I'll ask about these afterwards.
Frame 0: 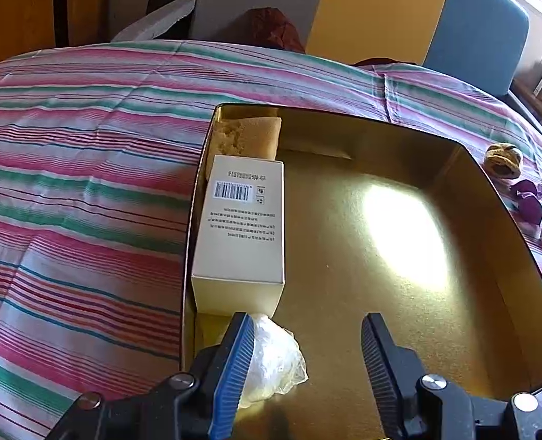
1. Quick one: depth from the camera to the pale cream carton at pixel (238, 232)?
182 millimetres.
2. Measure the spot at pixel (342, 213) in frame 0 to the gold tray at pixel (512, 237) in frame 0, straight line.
165 millimetres.
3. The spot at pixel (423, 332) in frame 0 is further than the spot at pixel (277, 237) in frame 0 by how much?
30 millimetres.
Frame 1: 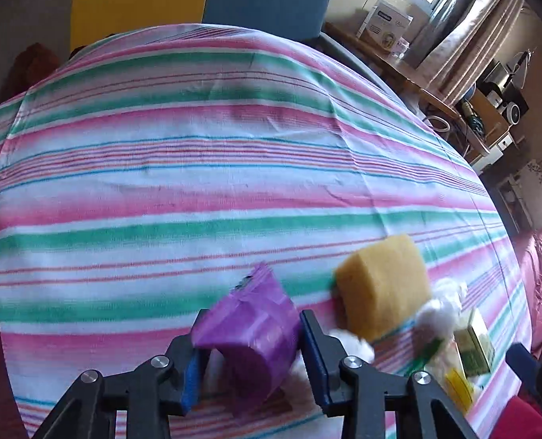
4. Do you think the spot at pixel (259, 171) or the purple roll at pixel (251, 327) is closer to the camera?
The purple roll at pixel (251, 327).
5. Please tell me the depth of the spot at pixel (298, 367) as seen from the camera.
101 millimetres.
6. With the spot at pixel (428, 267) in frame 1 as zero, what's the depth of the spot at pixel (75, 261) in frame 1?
-98 millimetres.
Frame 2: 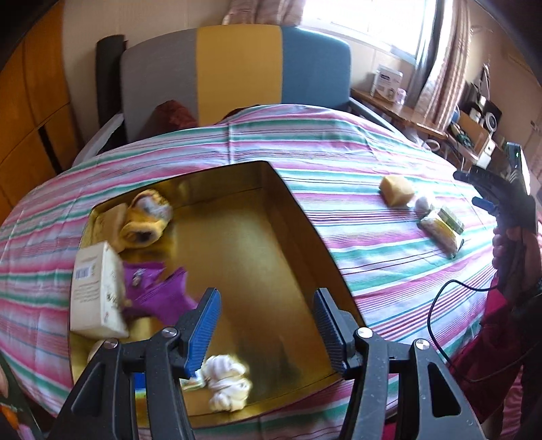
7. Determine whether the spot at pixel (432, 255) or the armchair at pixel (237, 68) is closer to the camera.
The spot at pixel (432, 255).
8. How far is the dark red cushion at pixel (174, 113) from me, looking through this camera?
696 millimetres.
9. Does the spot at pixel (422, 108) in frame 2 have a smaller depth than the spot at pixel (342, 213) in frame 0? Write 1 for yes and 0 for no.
0
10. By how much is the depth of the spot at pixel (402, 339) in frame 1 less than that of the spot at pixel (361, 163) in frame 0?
182 millimetres.
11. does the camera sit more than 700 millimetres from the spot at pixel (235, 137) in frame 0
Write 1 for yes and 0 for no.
0
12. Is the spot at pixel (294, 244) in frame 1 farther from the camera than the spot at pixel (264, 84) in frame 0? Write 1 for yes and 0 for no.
0
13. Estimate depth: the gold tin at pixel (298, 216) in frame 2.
234 millimetres.
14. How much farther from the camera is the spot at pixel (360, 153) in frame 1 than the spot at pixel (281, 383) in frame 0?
103 millimetres.
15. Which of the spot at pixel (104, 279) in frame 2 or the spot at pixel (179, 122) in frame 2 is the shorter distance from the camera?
The spot at pixel (104, 279) in frame 2.
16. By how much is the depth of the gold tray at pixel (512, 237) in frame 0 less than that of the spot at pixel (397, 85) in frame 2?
587 millimetres.
